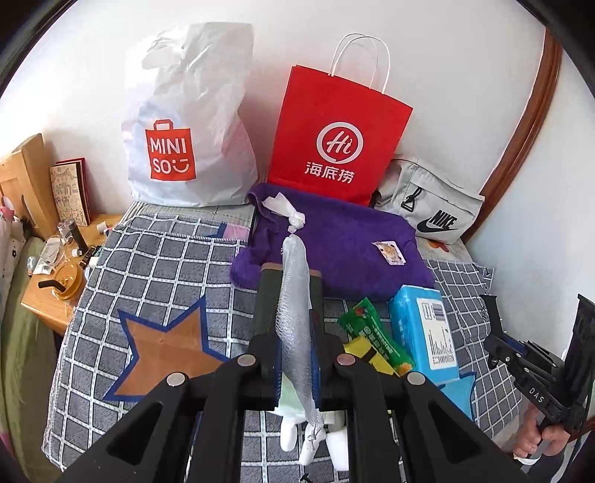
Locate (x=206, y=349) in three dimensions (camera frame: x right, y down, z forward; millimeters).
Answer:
(-106, 111, 248)

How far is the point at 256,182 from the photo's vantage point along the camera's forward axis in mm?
432

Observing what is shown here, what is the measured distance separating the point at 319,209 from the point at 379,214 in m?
0.14

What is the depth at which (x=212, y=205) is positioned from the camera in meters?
0.39

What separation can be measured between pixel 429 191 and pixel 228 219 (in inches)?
17.09

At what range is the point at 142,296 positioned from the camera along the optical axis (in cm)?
26.3

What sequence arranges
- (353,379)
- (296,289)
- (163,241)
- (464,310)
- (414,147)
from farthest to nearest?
(414,147), (464,310), (163,241), (296,289), (353,379)

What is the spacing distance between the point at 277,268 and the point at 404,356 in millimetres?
206

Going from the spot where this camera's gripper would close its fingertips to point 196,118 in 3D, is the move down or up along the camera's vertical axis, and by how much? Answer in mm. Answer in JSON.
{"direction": "up", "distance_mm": 220}

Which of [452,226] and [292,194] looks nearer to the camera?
[292,194]

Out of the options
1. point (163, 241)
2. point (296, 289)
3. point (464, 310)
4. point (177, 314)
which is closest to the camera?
point (296, 289)

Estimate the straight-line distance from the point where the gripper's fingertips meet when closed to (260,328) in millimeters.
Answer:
110

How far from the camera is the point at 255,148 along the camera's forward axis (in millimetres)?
459

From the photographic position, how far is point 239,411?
0.05 meters

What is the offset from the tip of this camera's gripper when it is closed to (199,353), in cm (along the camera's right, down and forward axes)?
(-11.3, 8.0, 11.2)

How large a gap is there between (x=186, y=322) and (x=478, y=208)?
73.4cm

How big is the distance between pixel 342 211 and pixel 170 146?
1.140 feet

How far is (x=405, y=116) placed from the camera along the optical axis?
1.041ft

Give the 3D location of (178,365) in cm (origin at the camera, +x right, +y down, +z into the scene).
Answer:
(-13.6, 12.7, 22.4)

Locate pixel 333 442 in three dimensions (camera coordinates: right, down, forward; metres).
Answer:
(0.040, 0.187, 0.174)

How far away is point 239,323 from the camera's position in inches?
11.01

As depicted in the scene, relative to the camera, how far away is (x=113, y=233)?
0.30 metres

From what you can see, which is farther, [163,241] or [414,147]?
[414,147]

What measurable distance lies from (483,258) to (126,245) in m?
0.99

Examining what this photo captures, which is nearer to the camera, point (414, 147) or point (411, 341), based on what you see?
point (411, 341)

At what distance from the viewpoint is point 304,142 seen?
367mm

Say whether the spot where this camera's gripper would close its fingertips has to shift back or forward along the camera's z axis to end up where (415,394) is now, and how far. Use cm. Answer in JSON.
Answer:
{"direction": "back", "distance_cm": 7.6}
